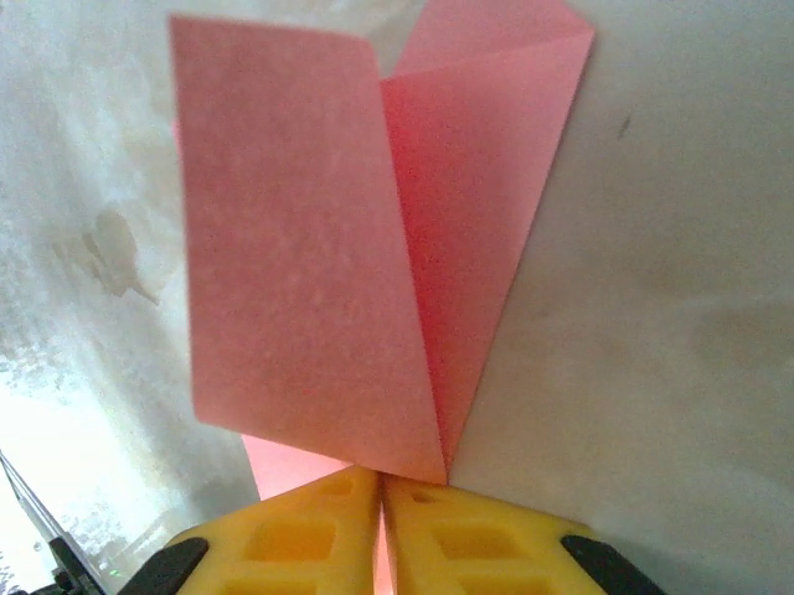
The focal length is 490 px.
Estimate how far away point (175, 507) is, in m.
0.188
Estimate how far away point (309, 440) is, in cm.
8.5
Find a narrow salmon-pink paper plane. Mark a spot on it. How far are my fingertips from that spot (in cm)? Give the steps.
Where the fingertips would meet: pixel (400, 486), depth ≈ 9.3 cm
Narrow salmon-pink paper plane: pixel (360, 205), depth ≈ 6.6 cm
Ahead = object depth − fingertip depth = 6.6 − 9.3 = -2.7 cm
Right of the fingertips ≈ -0.6 cm
Down from the fingertips ≈ -4.9 cm
Straight-line distance = √(ahead² + right² + down²) = √((-2.7)² + (-0.6)² + (-4.9)²) = 5.6 cm
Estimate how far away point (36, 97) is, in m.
0.141
